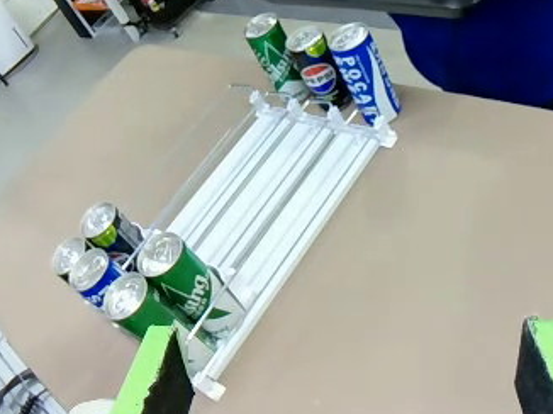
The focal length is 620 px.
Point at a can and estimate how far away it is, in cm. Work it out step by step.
Pixel: (355, 50)
Edge pixels: (344, 25), (382, 116)
Size in the image = √((382 − 344)² + (116 − 25)²) = 99 px
Real size ≈ 12.3 cm
Depth = focal length × real size ÷ size in the image = 620 × 12.3 ÷ 99 = 77.0 cm
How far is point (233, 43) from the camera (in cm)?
293.3
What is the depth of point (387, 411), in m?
0.531
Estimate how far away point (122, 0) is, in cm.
342.1
